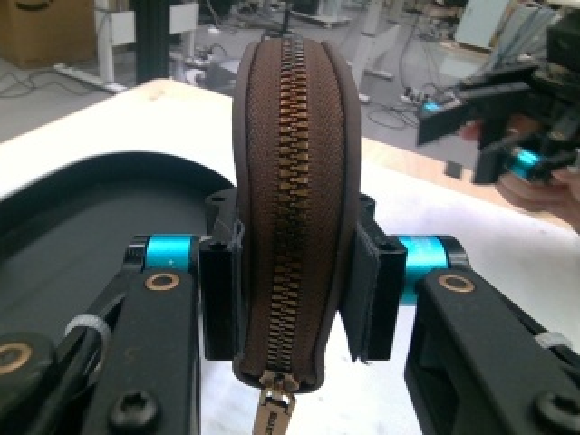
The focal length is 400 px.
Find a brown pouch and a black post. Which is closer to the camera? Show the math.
Brown pouch: at (296, 98), depth ≈ 8.3 cm
Black post: at (149, 53), depth ≈ 124.8 cm
Compare the depths: 8.3 < 124.8
Answer: brown pouch
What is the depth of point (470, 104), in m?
0.273
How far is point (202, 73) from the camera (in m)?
2.128
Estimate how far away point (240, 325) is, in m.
0.087
